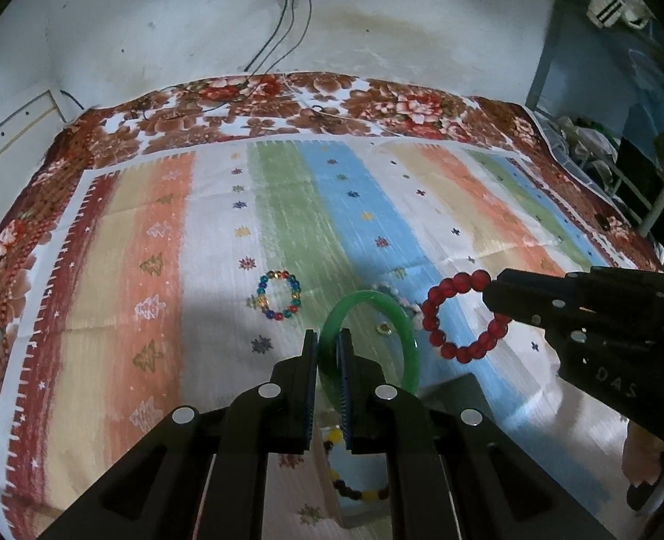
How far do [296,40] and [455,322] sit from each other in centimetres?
97.0

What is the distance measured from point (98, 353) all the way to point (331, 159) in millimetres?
526

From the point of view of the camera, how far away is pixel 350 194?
46.3cm

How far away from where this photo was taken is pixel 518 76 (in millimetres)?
873

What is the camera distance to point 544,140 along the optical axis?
0.878 meters

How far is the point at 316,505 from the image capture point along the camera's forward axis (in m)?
0.172

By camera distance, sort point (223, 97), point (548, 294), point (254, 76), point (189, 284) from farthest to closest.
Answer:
1. point (254, 76)
2. point (223, 97)
3. point (189, 284)
4. point (548, 294)

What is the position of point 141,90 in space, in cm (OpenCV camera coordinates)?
(-67.9, -64.8, 66.1)

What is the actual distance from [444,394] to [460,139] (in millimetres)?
852

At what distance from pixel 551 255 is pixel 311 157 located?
54.6 centimetres

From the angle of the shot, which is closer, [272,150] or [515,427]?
[515,427]

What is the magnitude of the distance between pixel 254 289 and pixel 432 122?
0.824 meters

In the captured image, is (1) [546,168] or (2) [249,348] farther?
(1) [546,168]

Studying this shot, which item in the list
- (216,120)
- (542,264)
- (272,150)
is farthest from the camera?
(216,120)

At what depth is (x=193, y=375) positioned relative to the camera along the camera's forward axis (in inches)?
9.24

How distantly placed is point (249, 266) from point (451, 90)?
1.148 meters

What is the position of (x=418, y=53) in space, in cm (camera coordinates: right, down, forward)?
(33.8, -83.6, 79.4)

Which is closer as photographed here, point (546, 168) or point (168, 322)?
point (168, 322)

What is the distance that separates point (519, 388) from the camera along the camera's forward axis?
25.7 cm

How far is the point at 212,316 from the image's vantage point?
0.284m

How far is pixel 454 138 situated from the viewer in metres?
0.769

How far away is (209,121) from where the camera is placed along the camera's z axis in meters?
0.613

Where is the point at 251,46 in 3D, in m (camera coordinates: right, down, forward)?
(-0.267, -0.754, 0.680)
